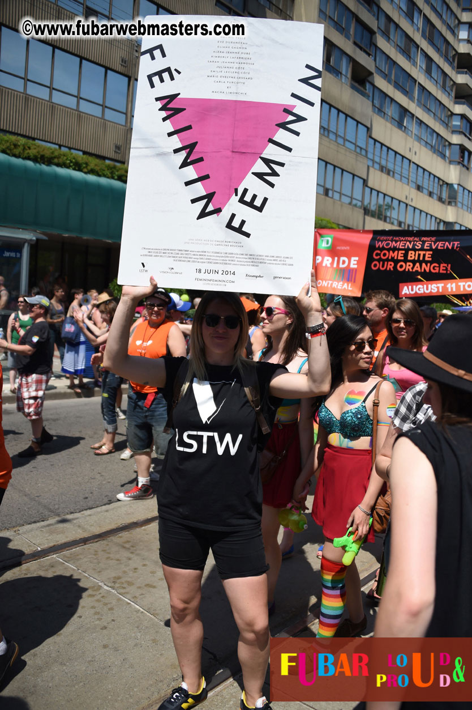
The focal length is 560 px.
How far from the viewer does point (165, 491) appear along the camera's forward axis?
2545 mm

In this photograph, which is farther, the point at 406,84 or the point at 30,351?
the point at 406,84

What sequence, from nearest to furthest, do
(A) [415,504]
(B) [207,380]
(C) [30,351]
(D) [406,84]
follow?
(A) [415,504] → (B) [207,380] → (C) [30,351] → (D) [406,84]

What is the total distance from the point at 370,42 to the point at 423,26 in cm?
948

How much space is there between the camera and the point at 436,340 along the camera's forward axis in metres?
1.61

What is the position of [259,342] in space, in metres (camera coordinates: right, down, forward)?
(0.22, -0.11, 5.15)

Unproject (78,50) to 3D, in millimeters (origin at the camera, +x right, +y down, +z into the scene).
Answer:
(-5446, -10538, 19484)

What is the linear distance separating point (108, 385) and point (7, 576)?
328 cm

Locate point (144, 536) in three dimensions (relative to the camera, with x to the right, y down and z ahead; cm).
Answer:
(-75, 149, 461)

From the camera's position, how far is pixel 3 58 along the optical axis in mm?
17641

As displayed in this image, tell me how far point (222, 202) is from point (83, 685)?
7.92 ft

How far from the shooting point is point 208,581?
155 inches

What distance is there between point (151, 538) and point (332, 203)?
29230mm

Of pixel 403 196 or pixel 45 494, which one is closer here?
pixel 45 494

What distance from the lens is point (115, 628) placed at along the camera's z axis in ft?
10.7

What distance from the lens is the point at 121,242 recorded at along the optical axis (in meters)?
2.37

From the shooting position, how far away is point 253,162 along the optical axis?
235cm

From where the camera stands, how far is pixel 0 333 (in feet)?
22.6

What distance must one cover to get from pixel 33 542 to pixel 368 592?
2.54 metres

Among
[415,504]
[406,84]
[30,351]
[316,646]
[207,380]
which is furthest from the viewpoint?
[406,84]

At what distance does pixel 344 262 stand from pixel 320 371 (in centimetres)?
583

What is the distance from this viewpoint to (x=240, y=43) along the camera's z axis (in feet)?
7.58

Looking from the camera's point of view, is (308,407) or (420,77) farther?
(420,77)
